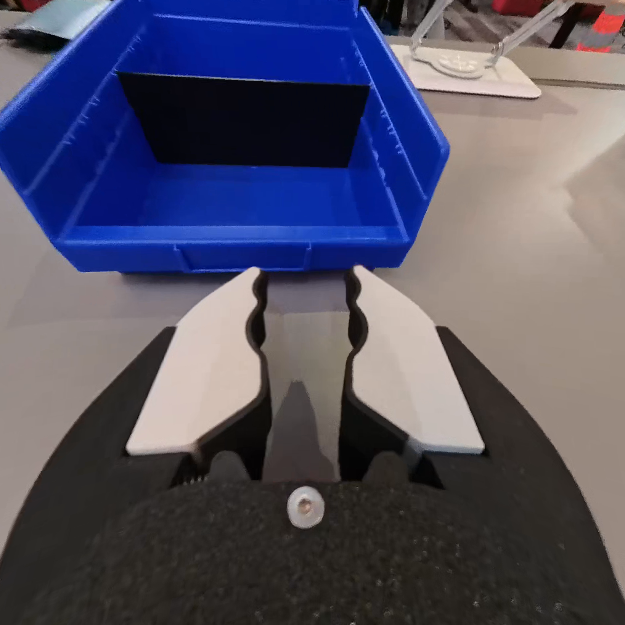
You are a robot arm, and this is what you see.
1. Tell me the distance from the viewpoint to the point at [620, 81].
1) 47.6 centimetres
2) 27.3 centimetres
1) 47.6 centimetres
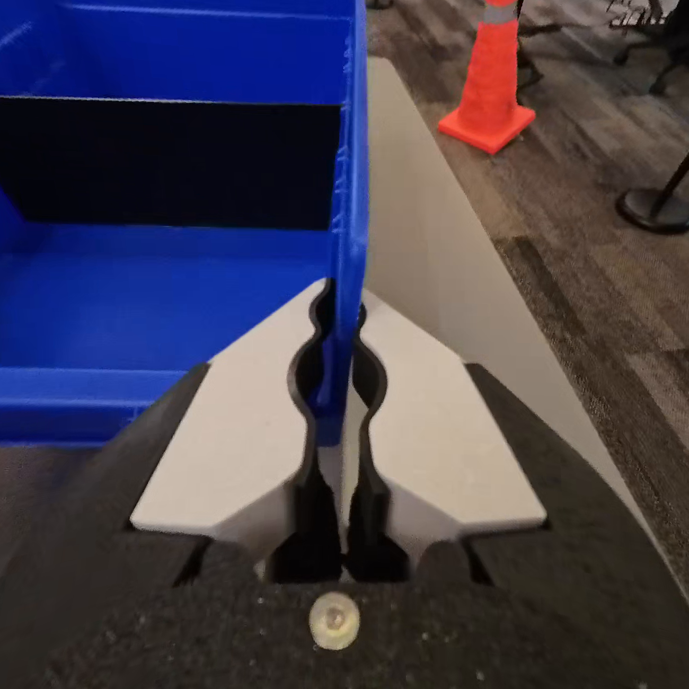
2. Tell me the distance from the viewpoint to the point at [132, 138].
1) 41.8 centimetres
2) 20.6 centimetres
2) 20.6 centimetres
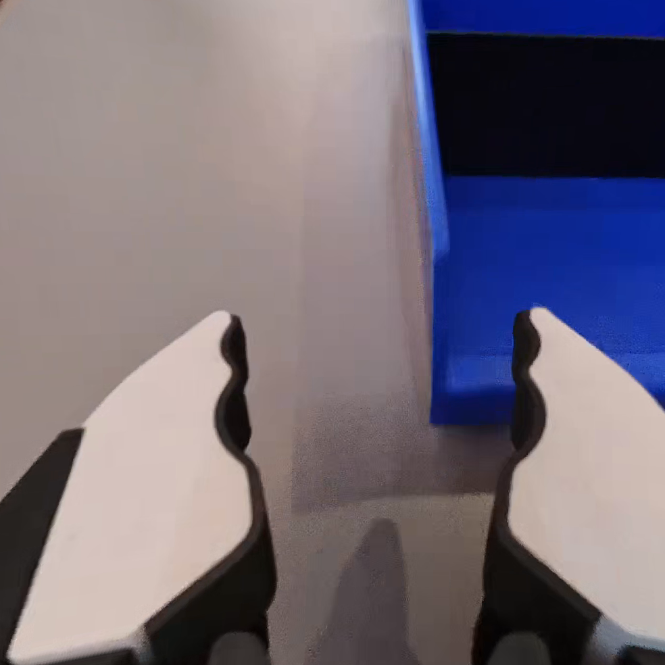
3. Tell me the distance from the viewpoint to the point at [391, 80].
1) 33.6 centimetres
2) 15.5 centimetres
1) 33.6 centimetres
